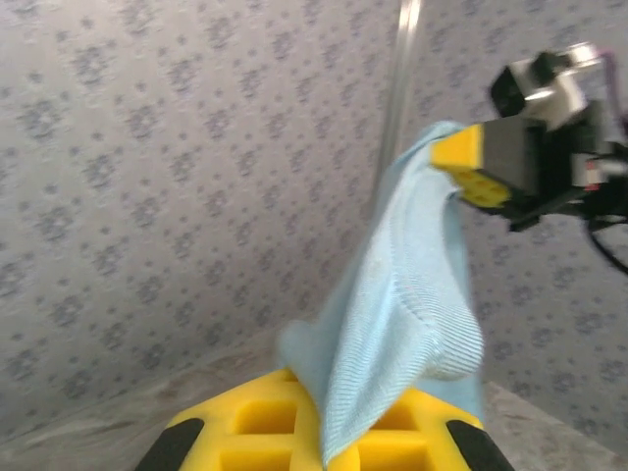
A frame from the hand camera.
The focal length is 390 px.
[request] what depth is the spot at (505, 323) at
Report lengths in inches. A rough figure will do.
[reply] That's 31 in.
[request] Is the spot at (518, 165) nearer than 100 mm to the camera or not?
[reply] no
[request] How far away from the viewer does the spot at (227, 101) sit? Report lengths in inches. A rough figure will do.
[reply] Close to 24 in.
